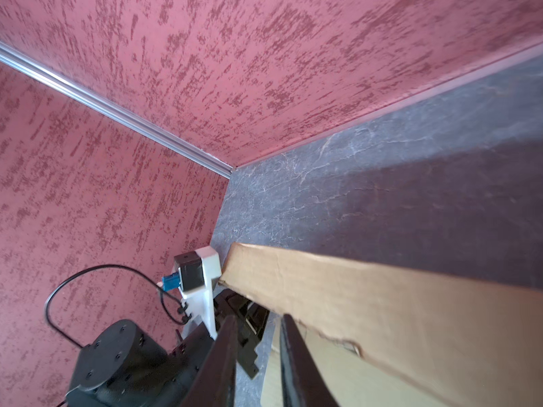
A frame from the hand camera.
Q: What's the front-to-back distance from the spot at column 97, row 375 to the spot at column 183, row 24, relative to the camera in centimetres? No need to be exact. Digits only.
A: 15
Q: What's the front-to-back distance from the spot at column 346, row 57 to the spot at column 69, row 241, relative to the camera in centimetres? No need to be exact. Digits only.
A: 24
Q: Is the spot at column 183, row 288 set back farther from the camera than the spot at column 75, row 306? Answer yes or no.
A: No.
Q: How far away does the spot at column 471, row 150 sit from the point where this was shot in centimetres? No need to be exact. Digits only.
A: 28
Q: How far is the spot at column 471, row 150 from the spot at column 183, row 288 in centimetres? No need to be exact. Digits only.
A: 35
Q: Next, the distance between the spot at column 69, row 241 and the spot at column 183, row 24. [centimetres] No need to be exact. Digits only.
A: 59
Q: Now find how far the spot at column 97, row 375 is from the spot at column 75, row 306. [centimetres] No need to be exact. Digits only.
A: 55
